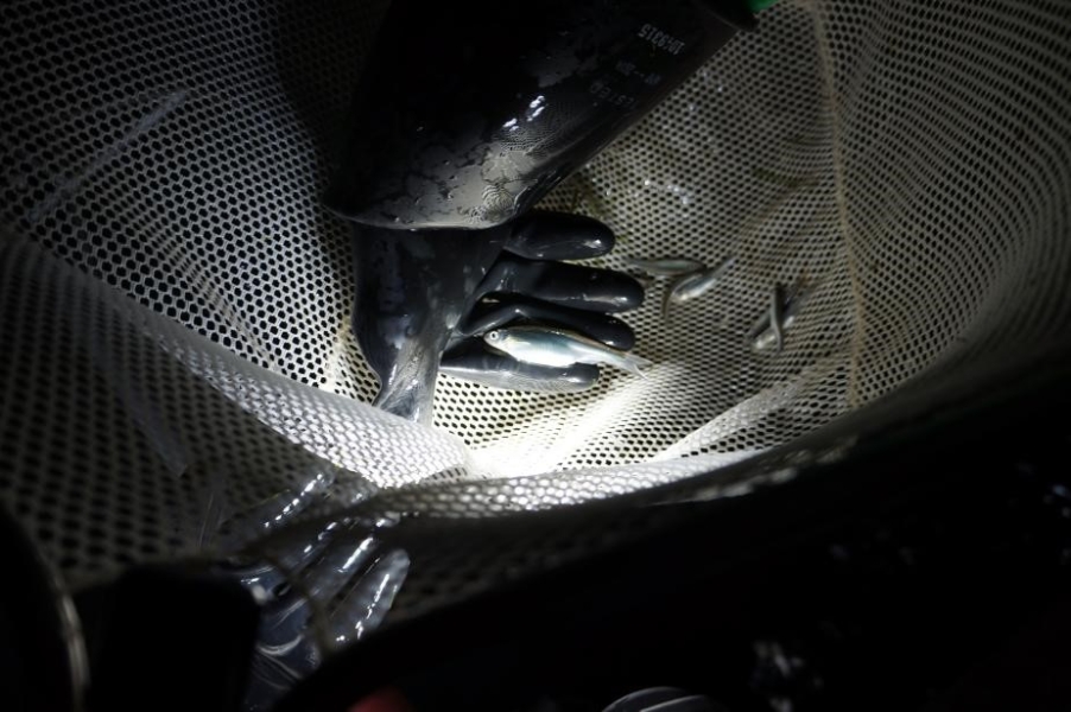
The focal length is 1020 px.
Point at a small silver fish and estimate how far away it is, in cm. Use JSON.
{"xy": [561, 348], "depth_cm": 56.7}
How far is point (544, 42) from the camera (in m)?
0.423
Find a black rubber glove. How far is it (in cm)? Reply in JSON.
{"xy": [481, 300], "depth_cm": 56.7}
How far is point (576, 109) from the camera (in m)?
0.445
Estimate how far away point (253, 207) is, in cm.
49.9
